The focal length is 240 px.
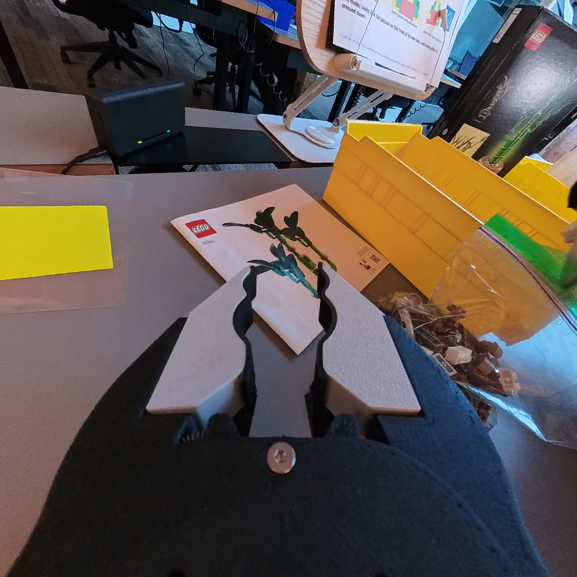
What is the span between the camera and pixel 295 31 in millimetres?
1478

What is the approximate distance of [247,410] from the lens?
16.2cm

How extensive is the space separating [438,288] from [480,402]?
88 millimetres

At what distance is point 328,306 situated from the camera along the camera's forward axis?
0.329ft

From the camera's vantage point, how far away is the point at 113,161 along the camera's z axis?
0.876 feet

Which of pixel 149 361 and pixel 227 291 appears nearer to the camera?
pixel 149 361

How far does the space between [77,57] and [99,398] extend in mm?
2977

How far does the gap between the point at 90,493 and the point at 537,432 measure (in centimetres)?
23.1

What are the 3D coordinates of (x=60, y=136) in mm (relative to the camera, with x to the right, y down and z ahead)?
(-248, -165, 264)

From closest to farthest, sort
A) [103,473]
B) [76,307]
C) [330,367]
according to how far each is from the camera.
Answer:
1. [103,473]
2. [330,367]
3. [76,307]

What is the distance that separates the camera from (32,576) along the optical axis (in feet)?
0.130

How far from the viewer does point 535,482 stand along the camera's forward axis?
0.198 meters

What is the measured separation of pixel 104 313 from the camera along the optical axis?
0.562ft

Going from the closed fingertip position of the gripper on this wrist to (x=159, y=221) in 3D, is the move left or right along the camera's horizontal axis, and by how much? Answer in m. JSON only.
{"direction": "left", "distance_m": 0.126}

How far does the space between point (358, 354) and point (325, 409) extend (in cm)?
12.1

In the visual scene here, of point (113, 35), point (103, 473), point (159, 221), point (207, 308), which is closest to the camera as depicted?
point (103, 473)

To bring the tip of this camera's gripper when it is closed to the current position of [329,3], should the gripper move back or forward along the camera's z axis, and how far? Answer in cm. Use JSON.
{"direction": "forward", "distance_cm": 12.0}

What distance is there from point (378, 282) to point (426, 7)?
0.411m

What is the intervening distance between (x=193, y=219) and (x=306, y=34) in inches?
9.85

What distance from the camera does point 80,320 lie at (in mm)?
164

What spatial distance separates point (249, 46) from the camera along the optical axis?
136.7 centimetres

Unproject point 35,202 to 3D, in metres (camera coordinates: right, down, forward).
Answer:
(-0.216, -0.073, 0.206)

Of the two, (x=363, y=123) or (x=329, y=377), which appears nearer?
(x=329, y=377)

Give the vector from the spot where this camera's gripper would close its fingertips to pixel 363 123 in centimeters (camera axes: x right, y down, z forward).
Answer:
(9.4, -19.2, 14.9)

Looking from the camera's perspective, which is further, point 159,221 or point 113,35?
point 113,35

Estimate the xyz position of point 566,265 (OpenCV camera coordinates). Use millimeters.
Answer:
(171, -14, 149)

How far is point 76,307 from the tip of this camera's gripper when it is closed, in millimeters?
150
